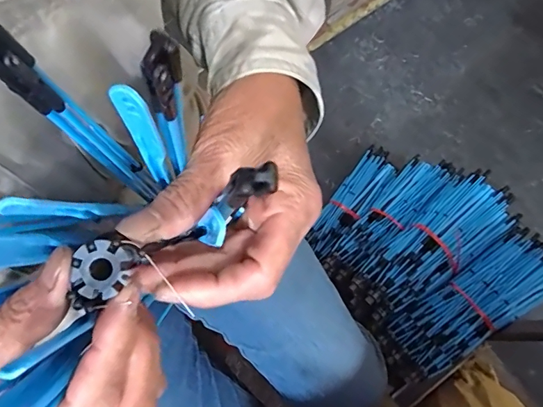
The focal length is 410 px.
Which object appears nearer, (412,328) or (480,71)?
(412,328)

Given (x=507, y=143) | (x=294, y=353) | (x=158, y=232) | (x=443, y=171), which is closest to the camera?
(x=158, y=232)

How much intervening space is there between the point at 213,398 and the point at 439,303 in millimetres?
430

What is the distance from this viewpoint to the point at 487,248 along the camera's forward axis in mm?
696

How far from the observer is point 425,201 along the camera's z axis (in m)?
0.792

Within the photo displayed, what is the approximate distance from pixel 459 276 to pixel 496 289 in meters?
0.058

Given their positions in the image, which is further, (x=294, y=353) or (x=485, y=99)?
(x=485, y=99)

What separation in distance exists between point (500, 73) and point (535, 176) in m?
0.286

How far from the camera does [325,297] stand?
425 mm

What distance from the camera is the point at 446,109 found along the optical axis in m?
1.067

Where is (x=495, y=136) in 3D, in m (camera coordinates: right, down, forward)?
(0.559, -0.168, 1.033)

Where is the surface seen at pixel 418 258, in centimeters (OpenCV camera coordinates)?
(24.6, 9.3, 69.2)

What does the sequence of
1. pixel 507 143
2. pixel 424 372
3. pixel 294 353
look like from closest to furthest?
pixel 294 353 → pixel 424 372 → pixel 507 143

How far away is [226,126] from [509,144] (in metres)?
1.044

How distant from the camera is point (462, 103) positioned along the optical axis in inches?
41.77

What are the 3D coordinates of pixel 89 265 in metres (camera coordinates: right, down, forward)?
(-0.068, 0.023, 0.155)

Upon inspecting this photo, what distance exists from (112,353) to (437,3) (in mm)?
1292

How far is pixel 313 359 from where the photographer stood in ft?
1.313

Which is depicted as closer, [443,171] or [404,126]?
[443,171]

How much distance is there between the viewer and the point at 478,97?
106.0 cm

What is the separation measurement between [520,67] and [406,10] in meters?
0.342

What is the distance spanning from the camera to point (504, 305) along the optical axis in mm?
658

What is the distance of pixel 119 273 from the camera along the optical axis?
0.508 ft
